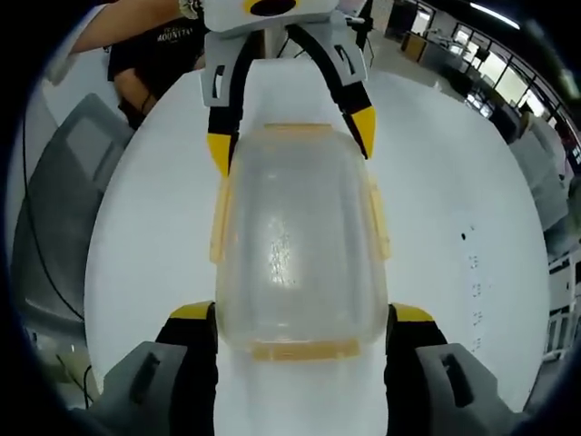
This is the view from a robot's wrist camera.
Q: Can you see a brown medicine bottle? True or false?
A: False.
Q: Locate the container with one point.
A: (295,236)
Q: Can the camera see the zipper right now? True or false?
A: False.
